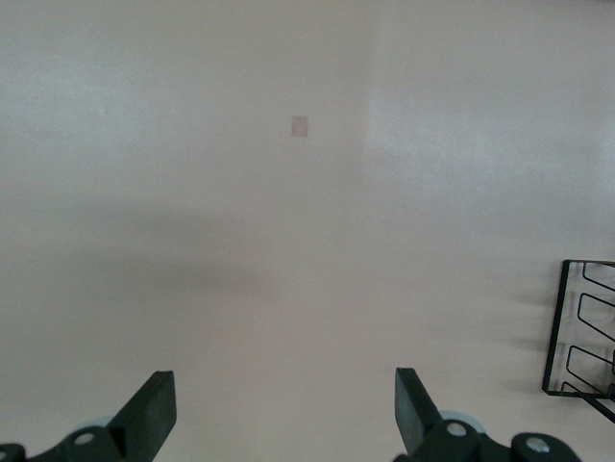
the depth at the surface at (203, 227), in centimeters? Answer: 57.7 cm
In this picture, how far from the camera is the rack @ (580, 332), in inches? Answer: 23.6 in
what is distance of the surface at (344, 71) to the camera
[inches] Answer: 21.3 in
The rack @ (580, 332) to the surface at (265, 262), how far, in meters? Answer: 0.523 m
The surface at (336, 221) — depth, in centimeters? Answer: 57.5 cm
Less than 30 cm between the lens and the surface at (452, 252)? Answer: No
